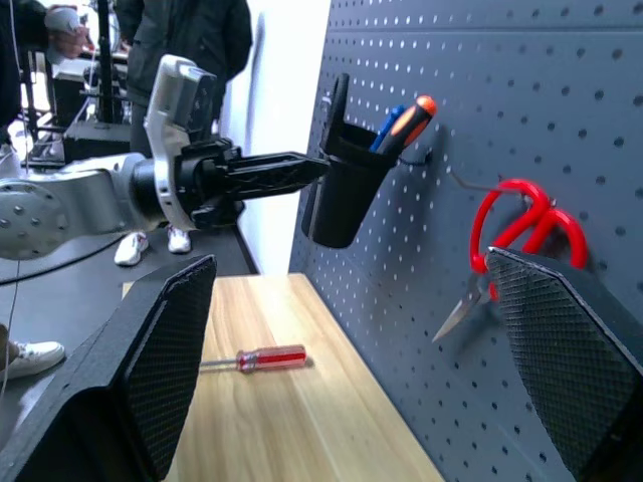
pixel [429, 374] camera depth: 15.8 inches
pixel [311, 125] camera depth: 26.4 inches
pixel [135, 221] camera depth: 12.2 inches
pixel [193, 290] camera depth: 3.4 inches
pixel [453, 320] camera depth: 13.2 inches
